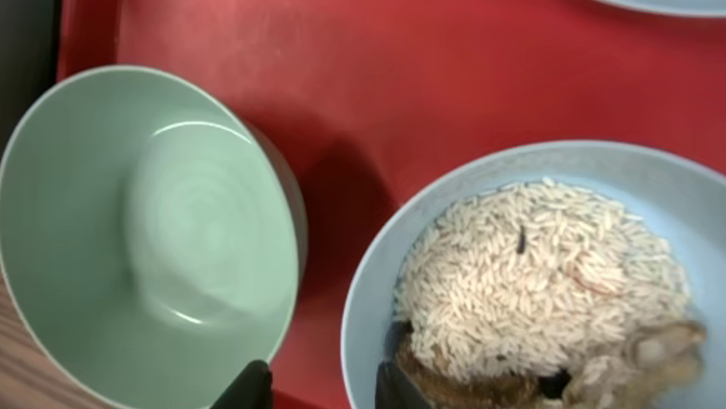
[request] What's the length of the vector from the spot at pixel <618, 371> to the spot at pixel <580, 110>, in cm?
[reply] 8.5
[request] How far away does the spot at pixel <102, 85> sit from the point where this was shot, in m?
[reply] 0.153
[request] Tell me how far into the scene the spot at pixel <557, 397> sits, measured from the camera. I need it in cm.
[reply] 16.1
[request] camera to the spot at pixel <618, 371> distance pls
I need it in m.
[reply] 0.159
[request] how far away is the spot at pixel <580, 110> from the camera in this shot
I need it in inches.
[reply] 6.5
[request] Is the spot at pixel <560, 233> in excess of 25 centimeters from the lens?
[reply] no
